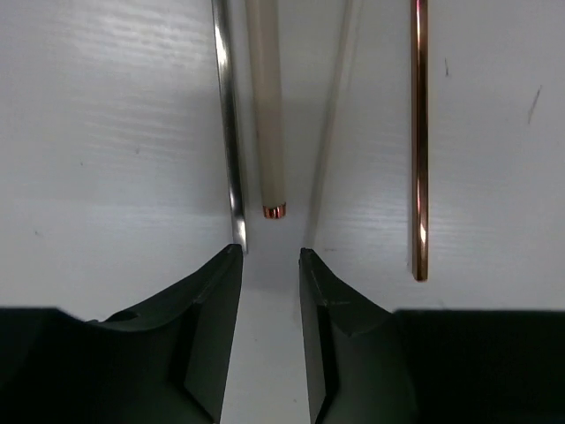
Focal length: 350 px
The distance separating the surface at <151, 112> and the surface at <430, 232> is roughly 14.7 centimetres.
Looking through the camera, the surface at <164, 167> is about 15.2 centimetres away.
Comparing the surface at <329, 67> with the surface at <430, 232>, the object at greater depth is the surface at <430, 232>.
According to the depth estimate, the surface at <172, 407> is 6.9 centimetres from the camera.
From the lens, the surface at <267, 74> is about 13.6 centimetres away.
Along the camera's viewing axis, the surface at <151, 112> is 14.0 centimetres out.
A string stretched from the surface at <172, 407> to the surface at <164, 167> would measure 10.6 centimetres.
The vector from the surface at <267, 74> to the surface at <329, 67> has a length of 2.5 centimetres.
